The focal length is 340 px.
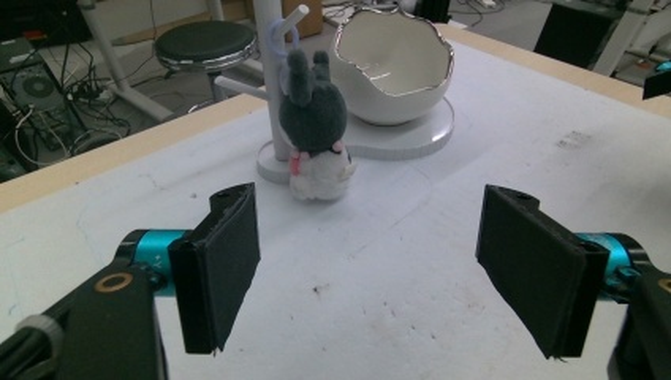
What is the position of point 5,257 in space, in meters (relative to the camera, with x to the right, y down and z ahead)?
(-0.266, 0.054, 0.275)

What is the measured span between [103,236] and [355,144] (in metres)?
0.245

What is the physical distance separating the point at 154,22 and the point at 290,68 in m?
1.779

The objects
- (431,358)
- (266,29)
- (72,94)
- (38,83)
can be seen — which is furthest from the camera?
(72,94)

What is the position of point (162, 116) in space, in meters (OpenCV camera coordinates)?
(-0.749, -0.319, 1.476)

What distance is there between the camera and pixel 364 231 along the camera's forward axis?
297 millimetres

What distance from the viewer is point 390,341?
0.231 meters

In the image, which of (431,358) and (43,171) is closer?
(431,358)

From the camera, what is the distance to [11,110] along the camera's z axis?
48.59 inches

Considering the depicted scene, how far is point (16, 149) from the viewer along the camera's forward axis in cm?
123.5

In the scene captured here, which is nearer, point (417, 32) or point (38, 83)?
point (417, 32)

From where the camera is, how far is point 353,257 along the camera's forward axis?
279 millimetres

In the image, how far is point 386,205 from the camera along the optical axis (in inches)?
12.59

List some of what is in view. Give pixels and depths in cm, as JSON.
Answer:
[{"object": "plush toy", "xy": [317, 130], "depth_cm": 27.4}]

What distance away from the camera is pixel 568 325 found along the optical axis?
7.0cm

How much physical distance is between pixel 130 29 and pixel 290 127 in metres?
1.689

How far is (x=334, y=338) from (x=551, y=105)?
418 millimetres

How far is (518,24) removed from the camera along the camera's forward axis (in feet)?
7.928
